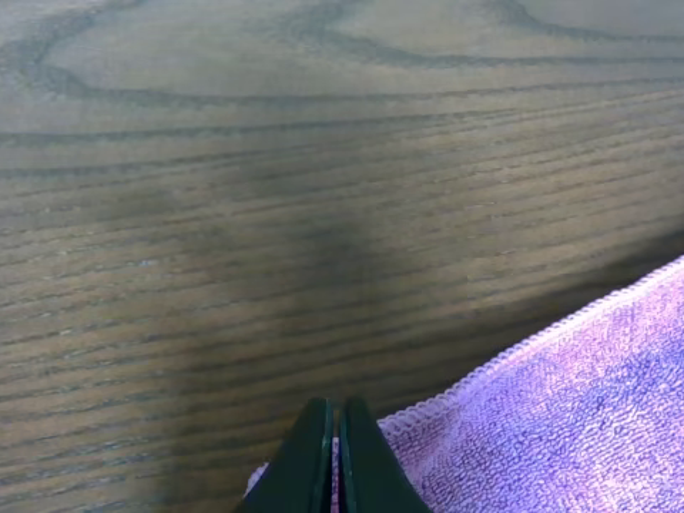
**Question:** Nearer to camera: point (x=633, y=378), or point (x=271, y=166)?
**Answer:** point (x=633, y=378)

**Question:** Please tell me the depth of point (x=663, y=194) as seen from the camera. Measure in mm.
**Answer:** 175

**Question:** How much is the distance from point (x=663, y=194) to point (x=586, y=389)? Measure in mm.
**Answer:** 88

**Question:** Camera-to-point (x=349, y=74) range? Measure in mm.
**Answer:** 186

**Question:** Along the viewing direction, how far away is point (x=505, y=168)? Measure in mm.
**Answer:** 173

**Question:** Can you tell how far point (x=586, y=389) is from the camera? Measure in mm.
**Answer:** 137

